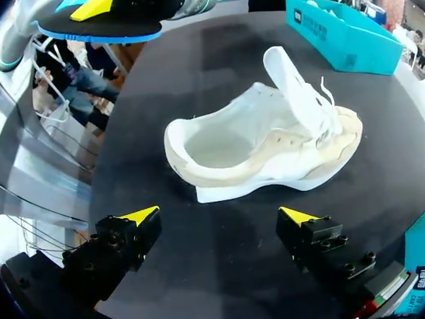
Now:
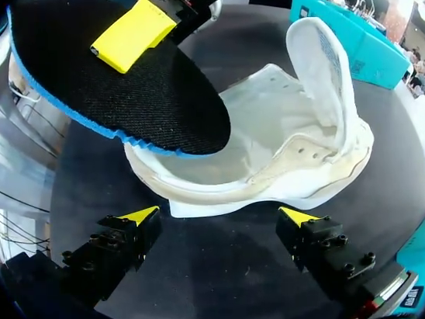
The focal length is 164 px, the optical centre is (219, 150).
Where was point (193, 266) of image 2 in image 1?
[216, 242]
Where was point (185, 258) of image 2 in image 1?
[210, 235]
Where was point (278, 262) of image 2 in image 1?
hidden
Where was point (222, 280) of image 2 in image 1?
[239, 253]
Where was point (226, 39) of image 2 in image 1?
[231, 52]
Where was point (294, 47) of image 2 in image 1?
[270, 67]
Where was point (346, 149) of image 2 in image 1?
[321, 135]
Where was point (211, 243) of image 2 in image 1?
[230, 221]
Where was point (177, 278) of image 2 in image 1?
[204, 253]
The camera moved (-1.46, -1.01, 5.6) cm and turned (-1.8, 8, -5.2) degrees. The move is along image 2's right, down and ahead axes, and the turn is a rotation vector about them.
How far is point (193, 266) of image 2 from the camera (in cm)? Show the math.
Match in image 1: (216, 242)
Lens distortion: too large to triangulate
Estimated depth ≈ 14.9 cm
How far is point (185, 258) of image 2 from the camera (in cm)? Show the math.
Match in image 1: (210, 235)
Lens distortion: too large to triangulate
Estimated depth ≈ 15.3 cm
